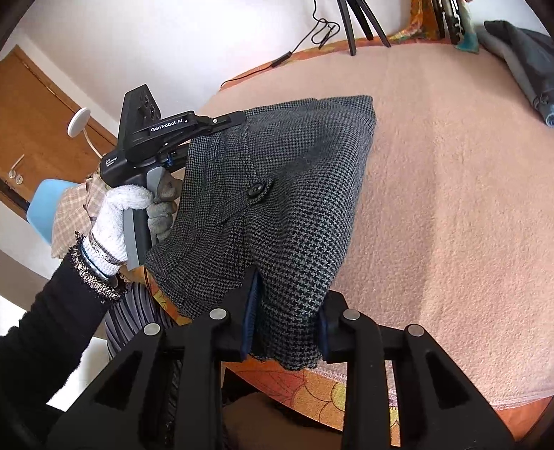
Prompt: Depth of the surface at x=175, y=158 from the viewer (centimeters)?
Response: 23.4 cm.

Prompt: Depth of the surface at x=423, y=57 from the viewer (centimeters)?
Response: 21.8 cm.

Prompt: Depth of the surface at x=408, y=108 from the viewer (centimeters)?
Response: 19.9 cm.

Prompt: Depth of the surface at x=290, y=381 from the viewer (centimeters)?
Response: 14.7 cm.

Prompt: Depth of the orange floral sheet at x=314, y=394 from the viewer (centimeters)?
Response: 13.2 cm.

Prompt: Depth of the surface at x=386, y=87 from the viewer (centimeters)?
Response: 23.1 cm.

